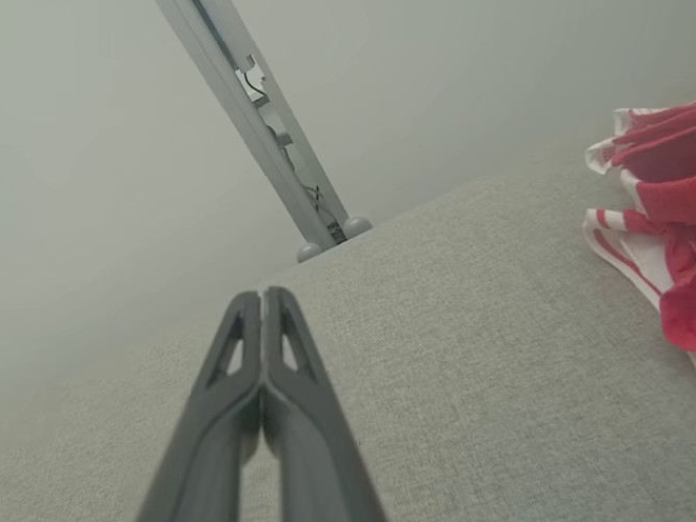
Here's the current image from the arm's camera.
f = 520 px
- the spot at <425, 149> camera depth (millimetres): 713
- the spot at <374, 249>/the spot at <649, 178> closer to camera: spot at <649, 178>
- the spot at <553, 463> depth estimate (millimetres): 206
